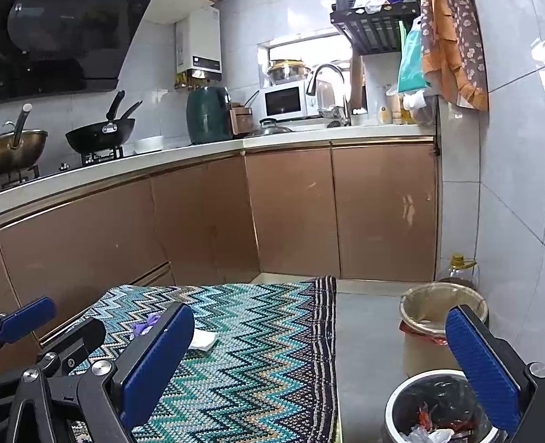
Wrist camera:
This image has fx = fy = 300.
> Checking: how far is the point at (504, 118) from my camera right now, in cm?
50.4 cm.
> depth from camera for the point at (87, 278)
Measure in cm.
71.7 cm.
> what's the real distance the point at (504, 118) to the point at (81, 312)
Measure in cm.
121.1 cm.
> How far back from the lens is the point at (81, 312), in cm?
68.5 cm.
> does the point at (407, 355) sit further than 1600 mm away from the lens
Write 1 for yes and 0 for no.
0
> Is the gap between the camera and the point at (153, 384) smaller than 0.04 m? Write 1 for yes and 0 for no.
0
